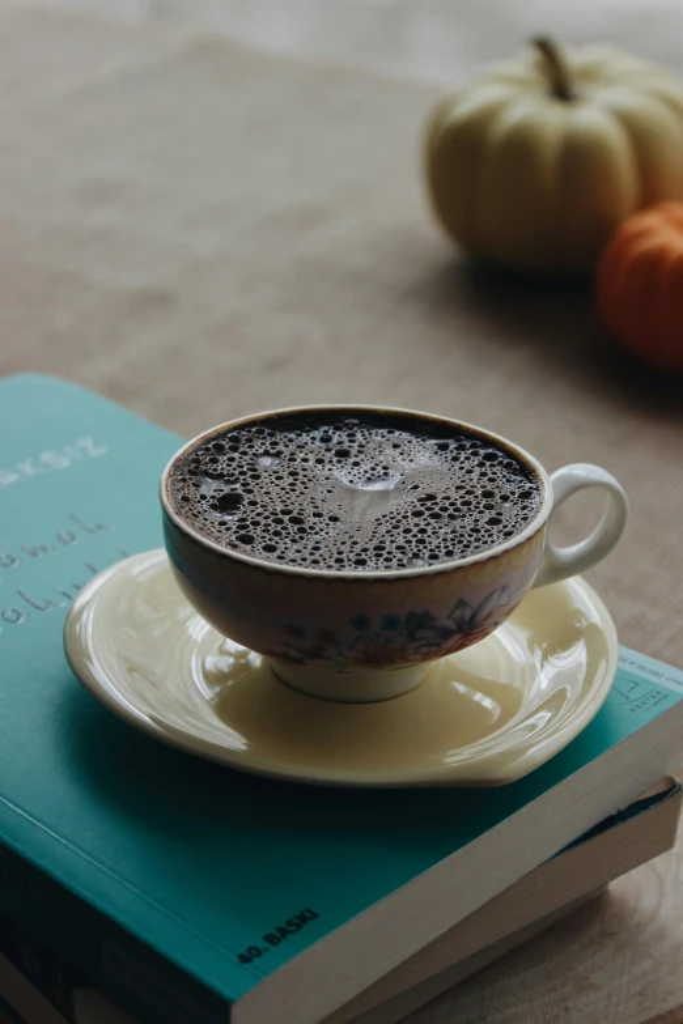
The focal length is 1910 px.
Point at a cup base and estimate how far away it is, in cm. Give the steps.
Location: (350, 682)
Endpoints: (278, 678), (420, 682)
Span in pixels = sqrt((420 - 278)**2 + (682 - 678)**2) = 142 px
True span ~ 3.7 cm
Distance = focal length * true span / span in pixels = 1910 * 3.7 / 142 = 49.8 cm
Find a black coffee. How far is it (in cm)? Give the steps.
Location: (353, 492)
Endpoints: (170, 487), (539, 494)
Span in pixels = sqrt((539 - 170)**2 + (494 - 487)**2) = 369 px
True span ~ 9.4 cm
Distance = focal length * true span / span in pixels = 1910 * 9.4 / 369 = 48.7 cm
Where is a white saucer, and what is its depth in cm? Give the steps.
Location: (343, 739)
Endpoints: (72, 665), (598, 708)
Span in pixels = sqrt((598 - 72)**2 + (708 - 665)**2) = 528 px
True span ~ 13.5 cm
Distance = focal length * true span / span in pixels = 1910 * 13.5 / 528 = 48.8 cm
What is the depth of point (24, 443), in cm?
63.9
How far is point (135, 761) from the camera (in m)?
0.48
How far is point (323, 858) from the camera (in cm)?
45.0
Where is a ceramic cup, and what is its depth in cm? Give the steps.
Location: (387, 602)
Endpoints: (203, 614), (615, 543)
Span in pixels = sqrt((615 - 203)**2 + (614 - 543)**2) = 418 px
True span ~ 10.1 cm
Distance = focal length * true span / span in pixels = 1910 * 10.1 / 418 = 46.2 cm
